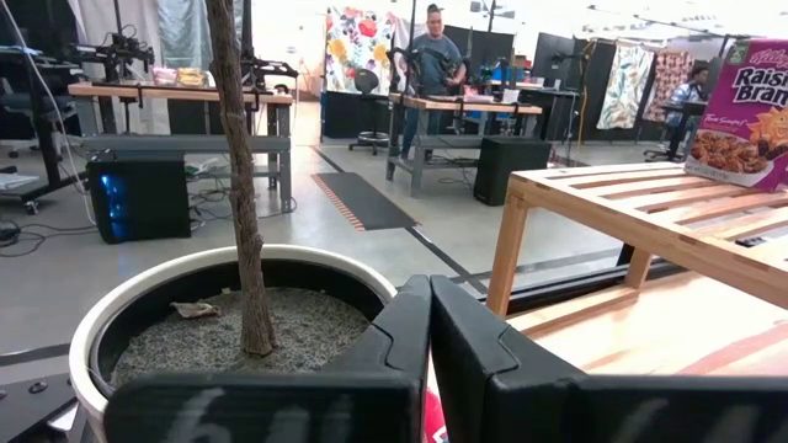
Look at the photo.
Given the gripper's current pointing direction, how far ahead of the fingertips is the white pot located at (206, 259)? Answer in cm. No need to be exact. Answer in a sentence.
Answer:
The remaining forward travel before the fingers are even with the white pot located at (206, 259) is 18cm.
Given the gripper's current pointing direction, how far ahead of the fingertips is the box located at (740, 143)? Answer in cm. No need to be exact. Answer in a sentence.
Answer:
The remaining forward travel before the fingers are even with the box located at (740, 143) is 24cm.
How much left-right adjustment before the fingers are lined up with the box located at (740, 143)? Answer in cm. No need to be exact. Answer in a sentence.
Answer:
The left/right displacement of the box located at (740, 143) relative to the tool tip is 28cm to the right.
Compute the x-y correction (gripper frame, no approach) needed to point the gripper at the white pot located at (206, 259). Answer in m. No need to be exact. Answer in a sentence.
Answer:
Aligning the claw with the white pot located at (206, 259) in the end effector's frame takes 0.15m to the left and 0.07m down.
